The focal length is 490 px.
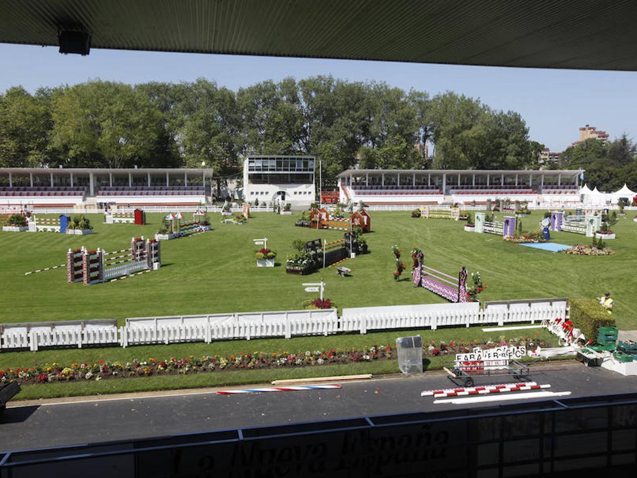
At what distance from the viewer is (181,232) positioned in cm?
3915

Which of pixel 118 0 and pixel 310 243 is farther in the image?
pixel 310 243

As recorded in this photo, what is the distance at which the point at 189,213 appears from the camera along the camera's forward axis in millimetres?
56835

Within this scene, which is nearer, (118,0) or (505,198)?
(118,0)

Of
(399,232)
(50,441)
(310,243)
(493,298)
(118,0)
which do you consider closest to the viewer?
(118,0)

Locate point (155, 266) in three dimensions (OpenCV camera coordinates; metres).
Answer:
(-8.96, 1.53, 26.97)

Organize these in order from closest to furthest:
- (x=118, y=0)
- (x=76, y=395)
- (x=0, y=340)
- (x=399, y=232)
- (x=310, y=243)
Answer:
(x=118, y=0)
(x=76, y=395)
(x=0, y=340)
(x=310, y=243)
(x=399, y=232)

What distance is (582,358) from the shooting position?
15.0 m

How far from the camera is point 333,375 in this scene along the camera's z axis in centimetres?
1375

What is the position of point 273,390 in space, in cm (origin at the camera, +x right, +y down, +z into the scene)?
(-116, 390, 1272)

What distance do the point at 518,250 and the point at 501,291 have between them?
1160 cm

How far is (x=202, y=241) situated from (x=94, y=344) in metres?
21.1

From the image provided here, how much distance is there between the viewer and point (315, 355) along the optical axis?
48.2 ft

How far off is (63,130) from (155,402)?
257 feet

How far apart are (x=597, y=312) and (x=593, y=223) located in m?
25.9

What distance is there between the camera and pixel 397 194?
7680 cm

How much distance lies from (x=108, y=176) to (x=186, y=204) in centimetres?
1626

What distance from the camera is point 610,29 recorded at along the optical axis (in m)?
10.8

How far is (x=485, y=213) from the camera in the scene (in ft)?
187

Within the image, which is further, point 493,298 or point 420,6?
point 493,298

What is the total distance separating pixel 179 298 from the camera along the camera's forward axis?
2099cm

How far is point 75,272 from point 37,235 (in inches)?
734

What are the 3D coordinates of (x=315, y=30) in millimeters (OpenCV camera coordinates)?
(-77, -4429, 10486)
